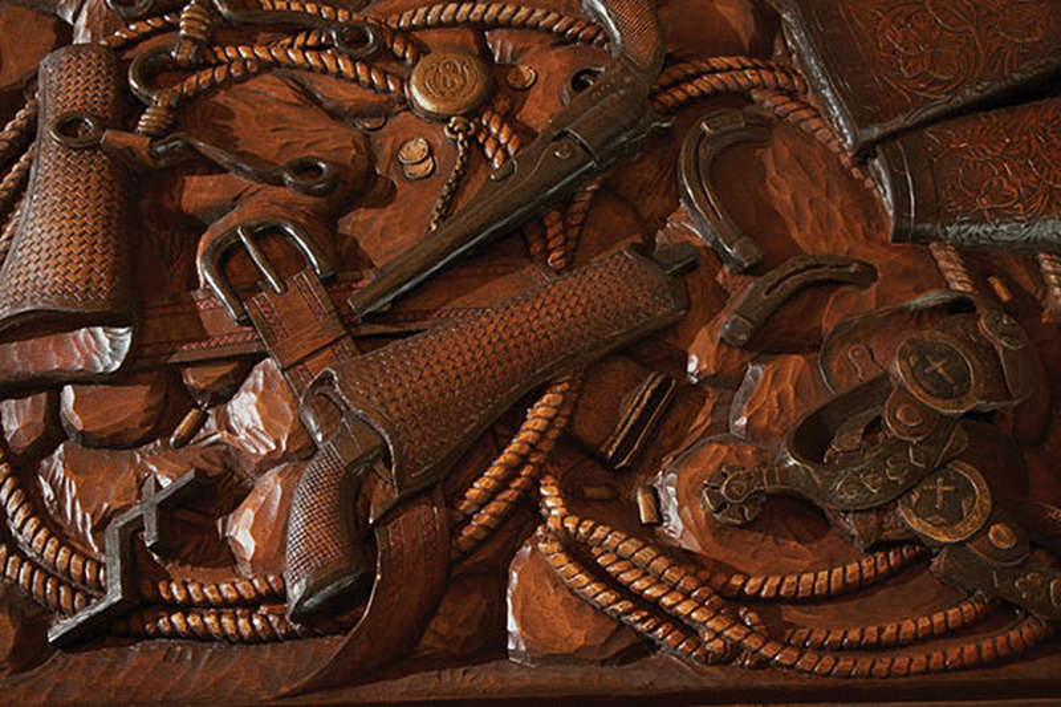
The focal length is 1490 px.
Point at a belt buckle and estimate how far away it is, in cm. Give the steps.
Pixel: (257, 257)
Endpoints: (200, 275), (316, 243)
Span in the image = √((316 - 200)² + (275 - 243)²) = 120 px
True span ≈ 8.6 cm
Depth = focal length × true span / span in the image = 1490 × 8.6 / 120 = 106.8 cm
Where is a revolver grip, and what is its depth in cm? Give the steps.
Pixel: (325, 539)
Endpoints: (321, 612), (330, 446)
Span in the image = √((330 - 321)² + (612 - 446)²) = 166 px
True span ≈ 11.1 cm
Depth = focal length × true span / span in the image = 1490 × 11.1 / 166 = 99.6 cm
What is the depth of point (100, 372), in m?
1.073
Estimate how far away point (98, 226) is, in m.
1.078
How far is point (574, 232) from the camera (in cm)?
110.9
